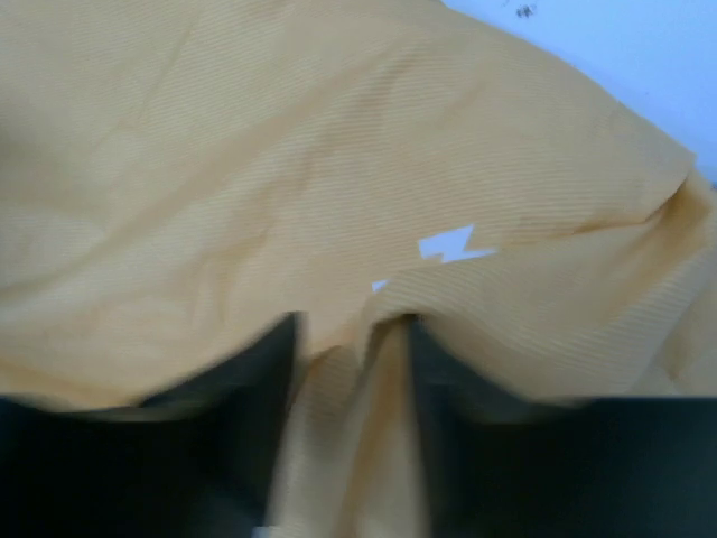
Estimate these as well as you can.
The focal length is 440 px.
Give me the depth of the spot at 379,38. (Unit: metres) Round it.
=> roughly 0.22 m
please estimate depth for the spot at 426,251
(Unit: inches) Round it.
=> roughly 8 in
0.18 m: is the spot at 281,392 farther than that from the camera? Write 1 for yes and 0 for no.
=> 0
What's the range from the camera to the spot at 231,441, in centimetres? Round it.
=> roughly 7 cm
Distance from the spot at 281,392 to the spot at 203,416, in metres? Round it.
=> roughly 0.04 m
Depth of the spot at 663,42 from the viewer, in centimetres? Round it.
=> roughly 29 cm
